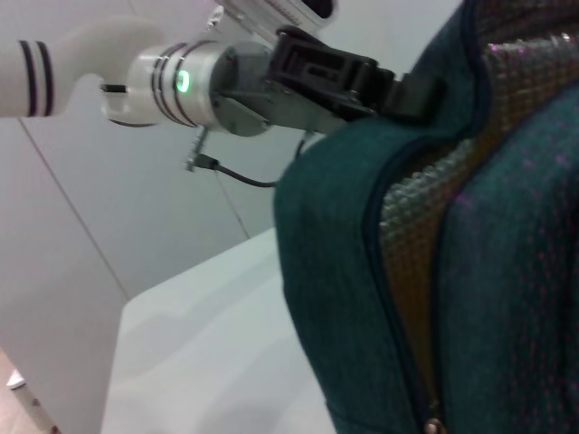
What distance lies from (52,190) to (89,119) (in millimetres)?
185

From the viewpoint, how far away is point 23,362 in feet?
4.479

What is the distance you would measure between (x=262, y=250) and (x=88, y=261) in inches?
33.09

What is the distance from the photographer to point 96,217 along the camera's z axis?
1.297 m

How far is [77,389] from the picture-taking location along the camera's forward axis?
140.4 centimetres

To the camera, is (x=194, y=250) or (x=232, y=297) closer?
(x=232, y=297)

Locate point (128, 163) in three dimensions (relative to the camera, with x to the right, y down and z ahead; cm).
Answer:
(-38.9, -12.8, 127.5)

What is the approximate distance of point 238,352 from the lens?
43.4 cm

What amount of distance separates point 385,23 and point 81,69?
2.021ft

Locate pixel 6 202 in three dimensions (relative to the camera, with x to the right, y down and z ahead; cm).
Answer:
(-65.6, -3.8, 125.7)

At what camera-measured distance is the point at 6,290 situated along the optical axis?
131.2cm

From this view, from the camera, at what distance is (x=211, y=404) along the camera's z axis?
1.256 feet

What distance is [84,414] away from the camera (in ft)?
4.679

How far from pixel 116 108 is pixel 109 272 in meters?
1.005

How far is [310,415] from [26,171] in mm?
1122

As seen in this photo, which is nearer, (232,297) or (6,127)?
(232,297)

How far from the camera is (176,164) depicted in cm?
129.1

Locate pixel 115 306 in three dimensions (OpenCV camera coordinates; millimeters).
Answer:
(-445, 219, 1361)

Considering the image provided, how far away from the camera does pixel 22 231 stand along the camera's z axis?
1281 millimetres

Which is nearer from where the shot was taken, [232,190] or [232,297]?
[232,297]

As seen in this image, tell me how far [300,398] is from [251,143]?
1004 millimetres
